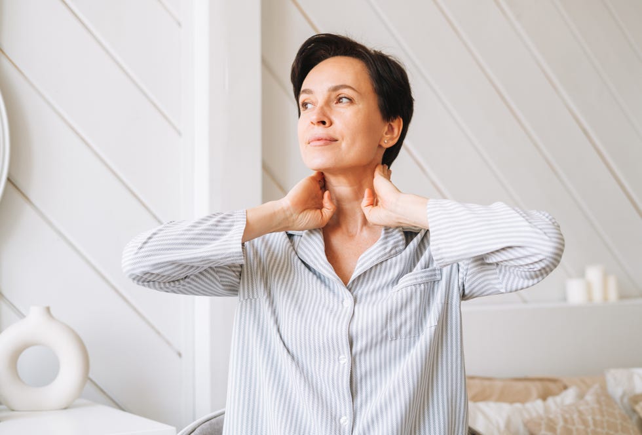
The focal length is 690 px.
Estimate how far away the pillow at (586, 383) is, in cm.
241.4
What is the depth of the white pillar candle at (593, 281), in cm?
267.4
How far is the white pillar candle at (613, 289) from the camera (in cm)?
271.9
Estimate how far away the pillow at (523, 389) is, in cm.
229.7
